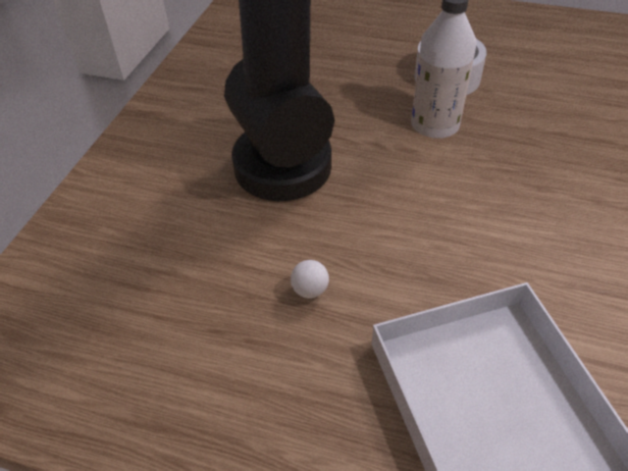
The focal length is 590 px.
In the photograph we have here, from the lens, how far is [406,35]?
3.194ft

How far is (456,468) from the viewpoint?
50.5 centimetres

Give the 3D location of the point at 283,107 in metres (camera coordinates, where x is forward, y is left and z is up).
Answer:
(0.629, 0.033, 0.136)

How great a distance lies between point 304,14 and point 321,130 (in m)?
0.136

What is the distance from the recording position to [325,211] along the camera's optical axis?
2.340ft

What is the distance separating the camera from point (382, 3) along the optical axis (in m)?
1.047

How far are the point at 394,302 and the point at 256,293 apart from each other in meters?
0.147

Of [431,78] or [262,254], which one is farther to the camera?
[431,78]

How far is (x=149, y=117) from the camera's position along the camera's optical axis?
84.4 centimetres

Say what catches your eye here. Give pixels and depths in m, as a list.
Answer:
- bottle (444, 72): 0.723 m
- ball (309, 279): 0.601 m

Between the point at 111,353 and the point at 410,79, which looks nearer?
the point at 111,353

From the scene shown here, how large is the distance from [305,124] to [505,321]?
29.9 centimetres

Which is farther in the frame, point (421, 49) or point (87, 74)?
point (87, 74)

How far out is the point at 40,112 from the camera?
2153 millimetres

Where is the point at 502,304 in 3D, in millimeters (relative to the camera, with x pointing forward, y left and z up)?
(608, -193, -71)

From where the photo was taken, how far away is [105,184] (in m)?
0.753

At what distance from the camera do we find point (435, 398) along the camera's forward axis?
1.796ft

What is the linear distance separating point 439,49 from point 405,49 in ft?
0.822
